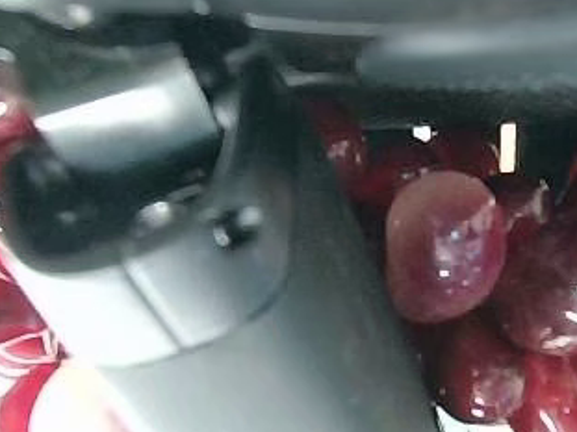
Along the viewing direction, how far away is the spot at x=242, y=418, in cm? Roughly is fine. 7cm
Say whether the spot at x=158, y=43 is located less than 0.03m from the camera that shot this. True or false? False
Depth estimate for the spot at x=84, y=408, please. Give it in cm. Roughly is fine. 10cm
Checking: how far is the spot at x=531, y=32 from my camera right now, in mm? 58mm
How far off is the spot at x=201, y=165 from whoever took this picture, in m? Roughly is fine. 0.06m
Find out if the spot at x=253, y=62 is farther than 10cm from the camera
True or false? False
